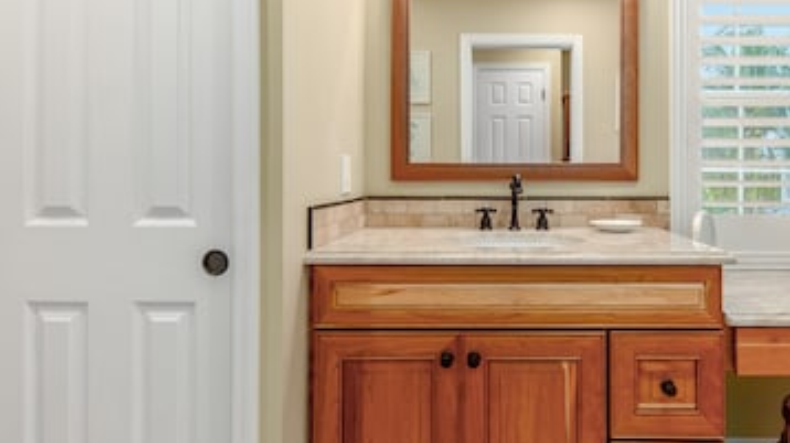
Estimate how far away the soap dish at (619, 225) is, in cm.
237.5
